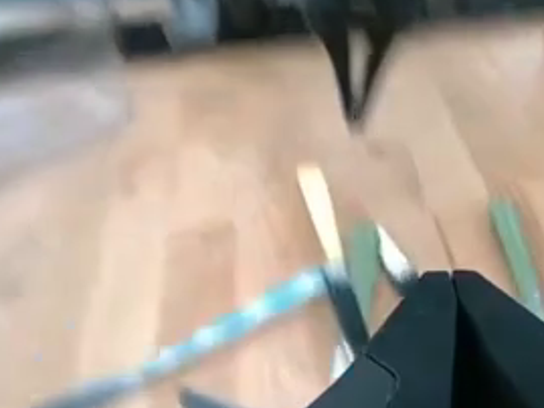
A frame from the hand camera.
quick check: the surface at 472,57 or the surface at 94,13 closer to cam?
It looks like the surface at 472,57 is nearer.
is the surface at 504,160 further away than 0.32 meters from cam
yes
Need the closer of the surface at 272,150 and the surface at 251,364 to the camera.
The closer one is the surface at 251,364.
Work out how far the surface at 272,27 is from the camera's viewpoint. Answer in m.
Close to 0.701 meters.
Estimate how far from the lens the surface at 502,130 is. Answer in m.
0.525 meters or so.
